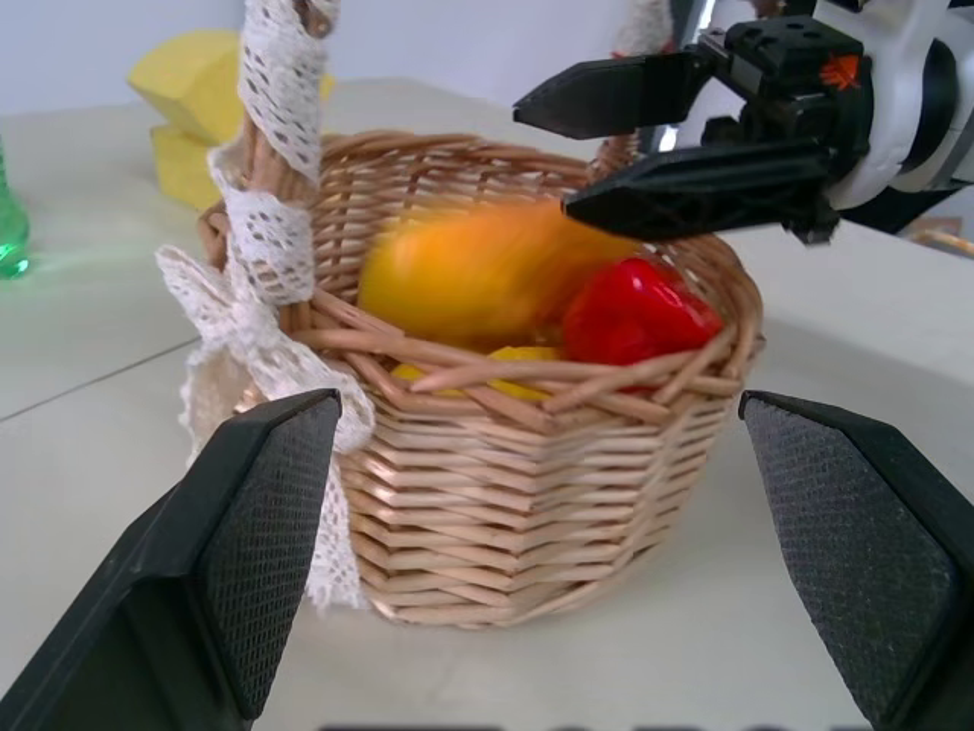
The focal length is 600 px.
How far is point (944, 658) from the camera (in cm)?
6.1
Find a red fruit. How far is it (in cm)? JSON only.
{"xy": [636, 314], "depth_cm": 19.6}
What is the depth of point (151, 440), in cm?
23.3
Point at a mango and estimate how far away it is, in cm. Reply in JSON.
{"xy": [486, 273], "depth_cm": 21.2}
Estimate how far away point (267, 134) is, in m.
0.130
